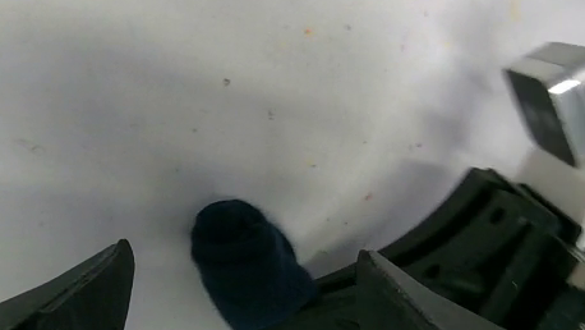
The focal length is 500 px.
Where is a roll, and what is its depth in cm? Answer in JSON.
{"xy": [240, 266], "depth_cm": 20.3}
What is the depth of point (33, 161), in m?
0.17
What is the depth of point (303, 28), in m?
0.21
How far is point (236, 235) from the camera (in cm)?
20.6
